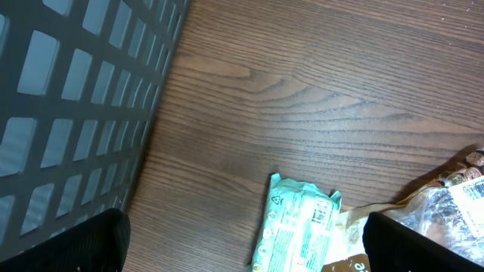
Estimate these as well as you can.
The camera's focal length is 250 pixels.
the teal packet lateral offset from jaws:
right: 6.2 cm
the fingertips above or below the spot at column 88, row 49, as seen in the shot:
below
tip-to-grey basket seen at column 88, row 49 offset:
left: 8.2 cm, up: 5.7 cm and forward: 6.7 cm
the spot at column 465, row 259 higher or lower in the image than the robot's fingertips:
lower
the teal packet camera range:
25.7 cm
